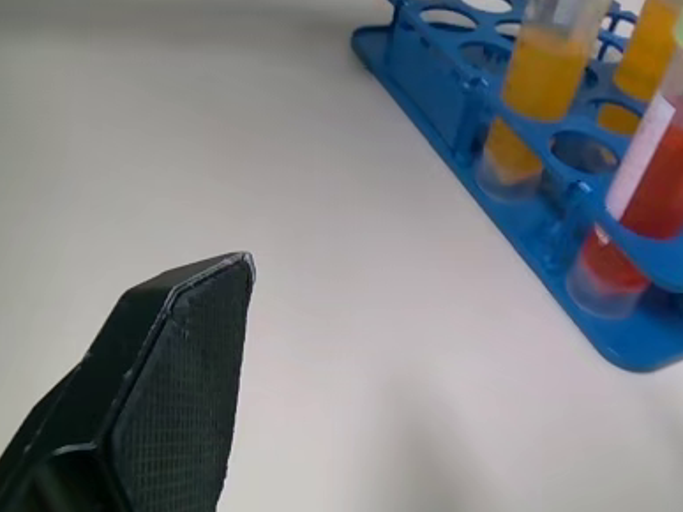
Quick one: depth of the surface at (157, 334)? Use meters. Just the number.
0.075

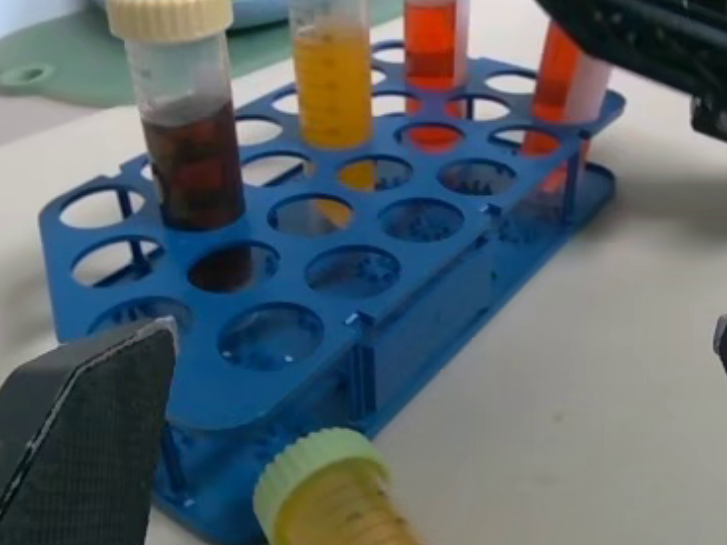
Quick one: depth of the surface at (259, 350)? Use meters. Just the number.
0.214

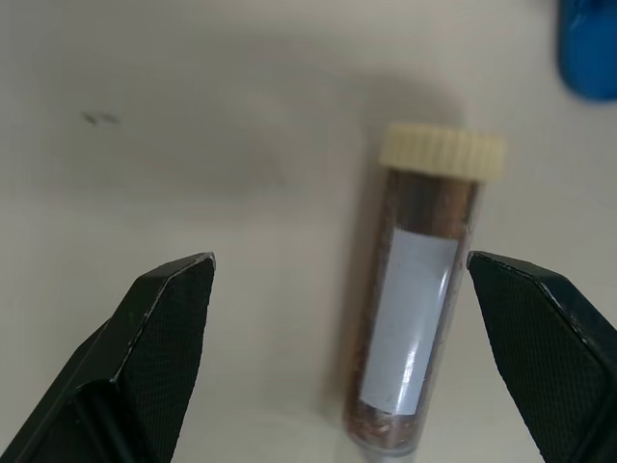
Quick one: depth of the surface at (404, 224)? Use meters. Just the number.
0.116

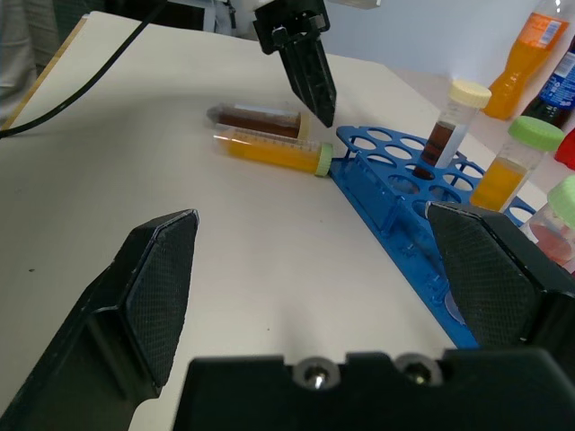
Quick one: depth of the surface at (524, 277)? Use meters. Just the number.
0.064

